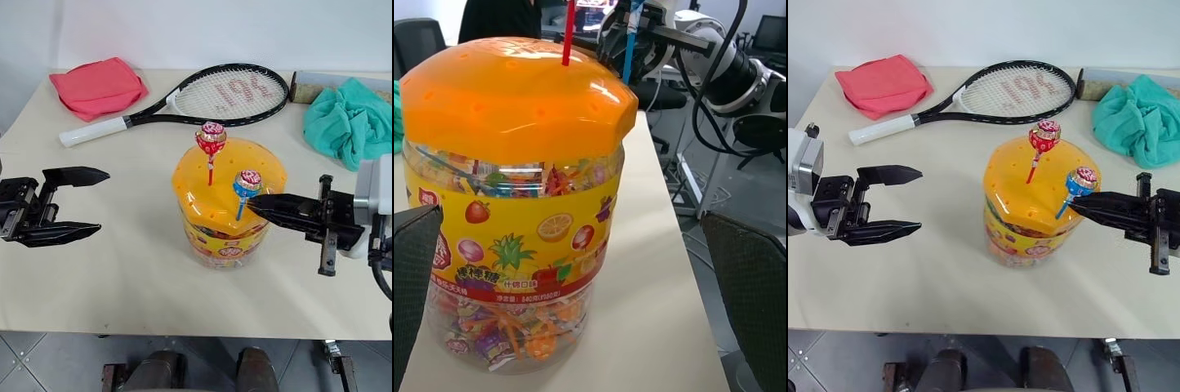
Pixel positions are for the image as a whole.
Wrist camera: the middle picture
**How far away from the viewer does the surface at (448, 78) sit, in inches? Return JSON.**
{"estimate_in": 6.2}

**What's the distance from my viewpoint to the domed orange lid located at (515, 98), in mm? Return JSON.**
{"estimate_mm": 152}

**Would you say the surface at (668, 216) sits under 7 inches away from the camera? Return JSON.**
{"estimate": false}

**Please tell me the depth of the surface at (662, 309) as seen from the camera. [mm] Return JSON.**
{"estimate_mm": 321}

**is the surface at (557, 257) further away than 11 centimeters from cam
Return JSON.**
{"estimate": true}

